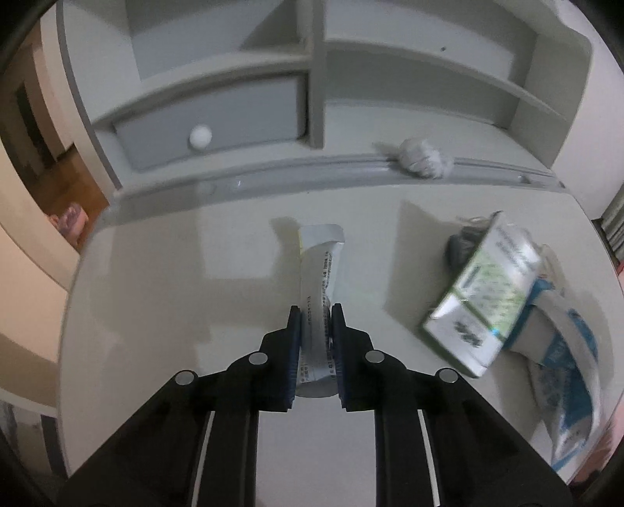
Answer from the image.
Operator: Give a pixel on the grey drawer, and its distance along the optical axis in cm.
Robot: x=211, y=120, 20.5 cm
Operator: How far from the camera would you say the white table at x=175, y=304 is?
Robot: 14.6 cm
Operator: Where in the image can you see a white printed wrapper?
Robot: x=320, y=261
